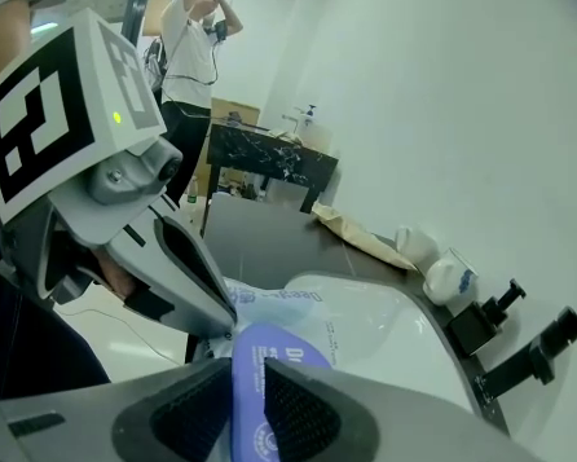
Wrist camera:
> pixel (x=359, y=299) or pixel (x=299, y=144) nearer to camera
pixel (x=359, y=299)
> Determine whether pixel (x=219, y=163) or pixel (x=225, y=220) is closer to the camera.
pixel (x=225, y=220)
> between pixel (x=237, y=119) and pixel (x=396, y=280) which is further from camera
pixel (x=237, y=119)
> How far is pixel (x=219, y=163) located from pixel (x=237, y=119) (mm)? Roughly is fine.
820 mm
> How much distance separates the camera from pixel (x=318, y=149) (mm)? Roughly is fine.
898 mm
